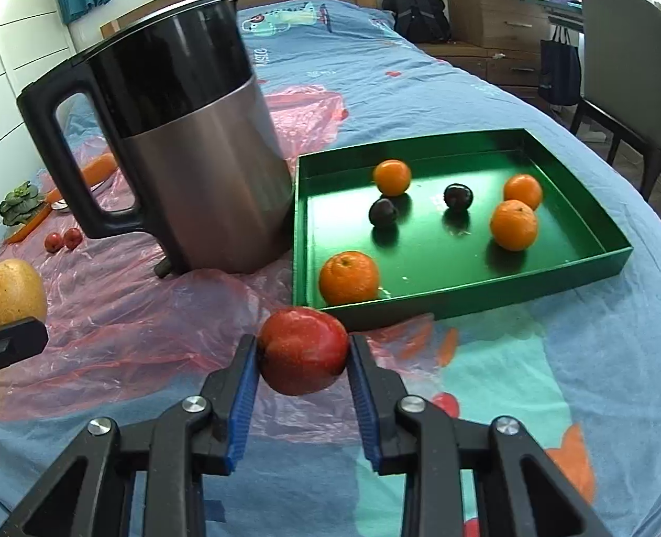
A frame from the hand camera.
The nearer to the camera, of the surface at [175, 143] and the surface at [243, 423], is the surface at [243, 423].
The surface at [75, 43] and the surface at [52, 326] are 211.4 centimeters apart.
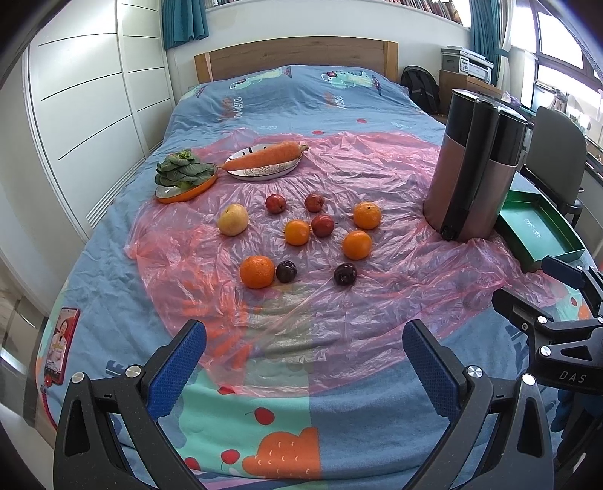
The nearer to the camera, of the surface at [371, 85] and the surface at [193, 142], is the surface at [193, 142].
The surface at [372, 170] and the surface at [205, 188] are 37.2 centimeters apart.
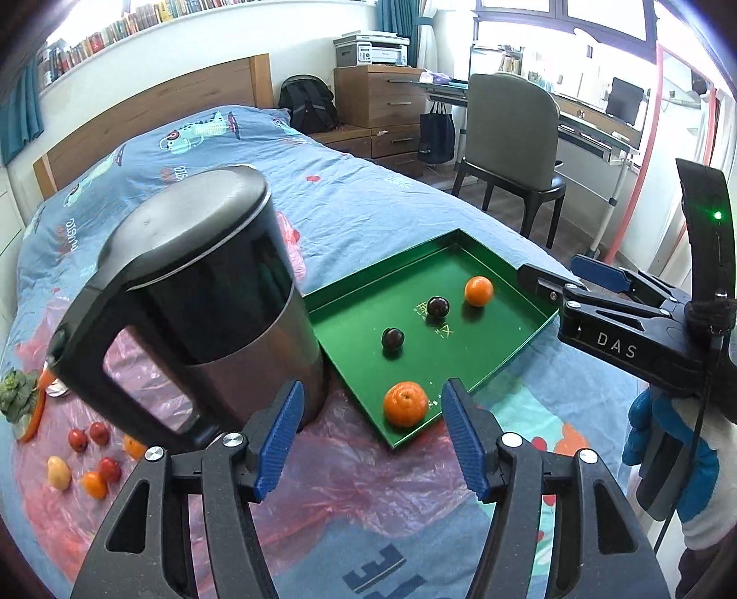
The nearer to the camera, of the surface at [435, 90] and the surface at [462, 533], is the surface at [462, 533].
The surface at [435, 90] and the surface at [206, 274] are 158.4 centimeters apart.
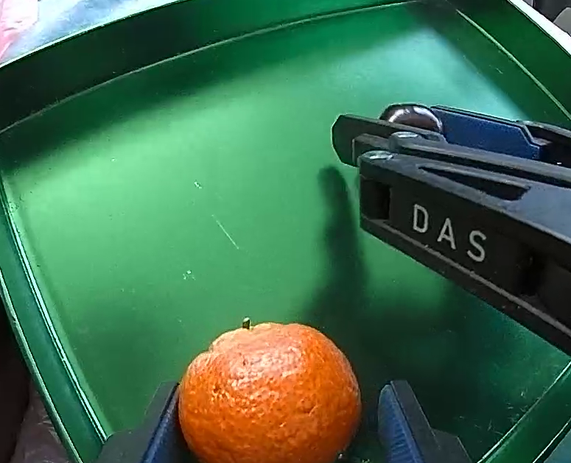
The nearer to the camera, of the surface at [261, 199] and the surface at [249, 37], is the surface at [261, 199].
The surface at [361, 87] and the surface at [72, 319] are 16.3 centimeters apart.
